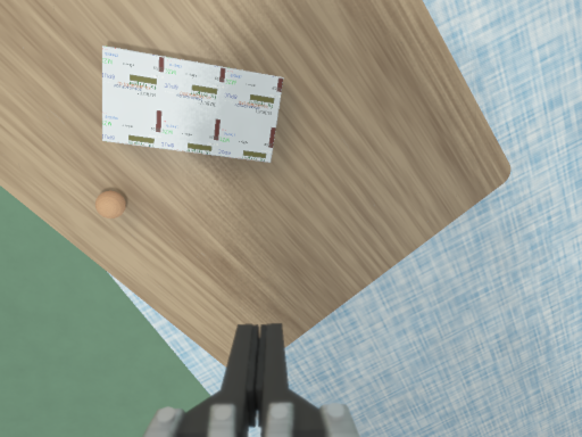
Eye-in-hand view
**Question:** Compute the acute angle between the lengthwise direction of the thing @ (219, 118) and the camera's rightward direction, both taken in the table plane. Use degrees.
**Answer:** 10

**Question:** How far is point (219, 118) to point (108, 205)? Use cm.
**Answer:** 13.6

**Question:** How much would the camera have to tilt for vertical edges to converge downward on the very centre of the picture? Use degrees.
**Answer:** 23

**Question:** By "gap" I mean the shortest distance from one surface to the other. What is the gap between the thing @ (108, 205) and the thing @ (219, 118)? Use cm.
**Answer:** 5.1

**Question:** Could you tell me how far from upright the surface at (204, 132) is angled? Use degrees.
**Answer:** 90

